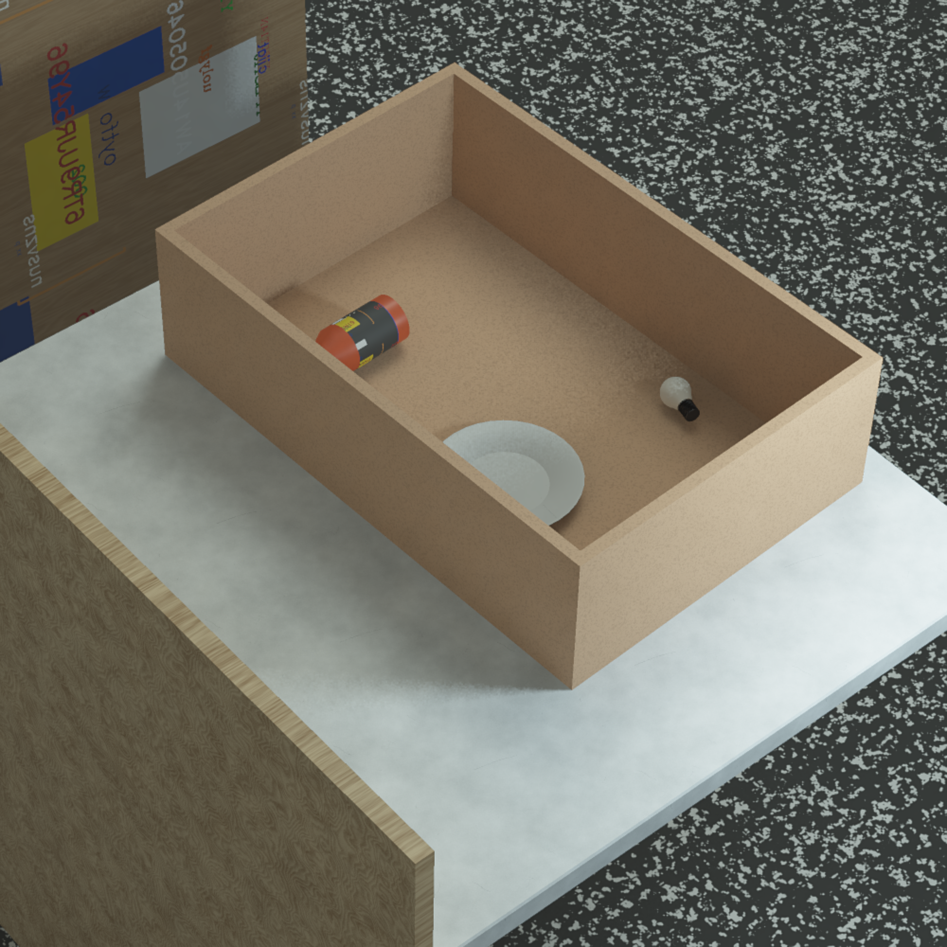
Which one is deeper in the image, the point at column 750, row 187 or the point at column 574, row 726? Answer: point at column 750, row 187
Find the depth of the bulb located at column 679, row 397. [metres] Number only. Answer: 2.92
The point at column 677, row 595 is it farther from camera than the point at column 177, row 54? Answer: Nope.
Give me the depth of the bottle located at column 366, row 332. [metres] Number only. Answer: 2.94
